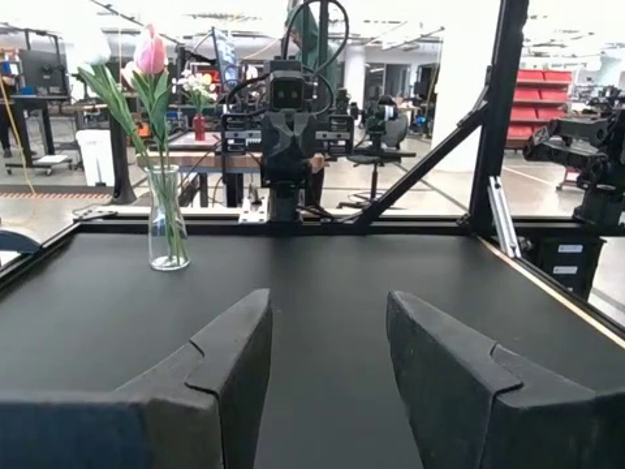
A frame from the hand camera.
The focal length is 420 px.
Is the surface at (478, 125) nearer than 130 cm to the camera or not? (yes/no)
yes

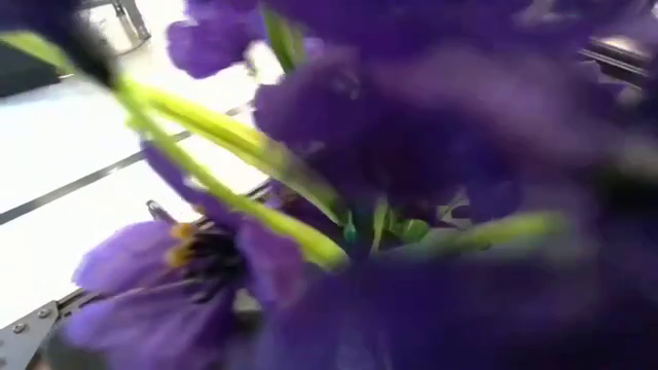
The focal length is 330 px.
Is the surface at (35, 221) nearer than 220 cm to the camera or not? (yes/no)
yes

